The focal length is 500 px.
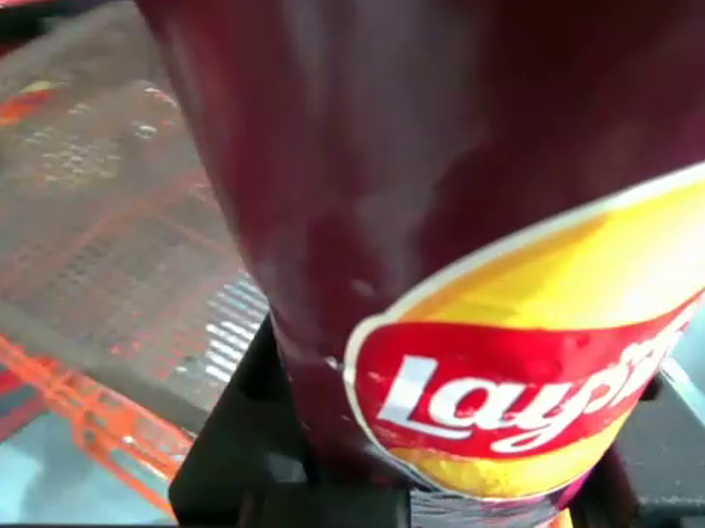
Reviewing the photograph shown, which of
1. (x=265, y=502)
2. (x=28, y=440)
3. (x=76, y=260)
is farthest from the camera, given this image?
(x=28, y=440)

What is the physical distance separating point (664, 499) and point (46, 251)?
52.3 centimetres

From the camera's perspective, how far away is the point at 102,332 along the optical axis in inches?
18.10

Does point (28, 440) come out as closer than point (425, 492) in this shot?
No

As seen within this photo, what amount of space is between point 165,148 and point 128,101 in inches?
2.93

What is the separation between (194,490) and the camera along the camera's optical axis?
2.89 inches

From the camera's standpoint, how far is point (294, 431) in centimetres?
8.1

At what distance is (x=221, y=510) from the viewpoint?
73 mm

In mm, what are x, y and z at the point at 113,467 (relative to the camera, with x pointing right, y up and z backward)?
(-486, -418, -1067)

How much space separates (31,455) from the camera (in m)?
1.033

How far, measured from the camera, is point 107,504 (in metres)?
1.035

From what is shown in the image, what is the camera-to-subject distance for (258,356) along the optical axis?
94mm

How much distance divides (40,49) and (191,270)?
0.239 meters

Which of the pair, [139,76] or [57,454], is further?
[57,454]

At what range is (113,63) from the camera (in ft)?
1.831

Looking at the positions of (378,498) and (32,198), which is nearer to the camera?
(378,498)

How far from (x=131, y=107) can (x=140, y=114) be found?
1.3cm

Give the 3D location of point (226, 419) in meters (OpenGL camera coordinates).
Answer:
(-0.020, -0.025, -0.083)

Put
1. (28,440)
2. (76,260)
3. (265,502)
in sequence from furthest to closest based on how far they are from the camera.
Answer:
1. (28,440)
2. (76,260)
3. (265,502)

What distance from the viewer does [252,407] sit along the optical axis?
8.5 centimetres

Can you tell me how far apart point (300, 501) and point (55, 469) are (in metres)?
1.181

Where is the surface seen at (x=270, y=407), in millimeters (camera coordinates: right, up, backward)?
(-14, -24, -85)

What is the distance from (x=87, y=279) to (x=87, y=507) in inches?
30.15
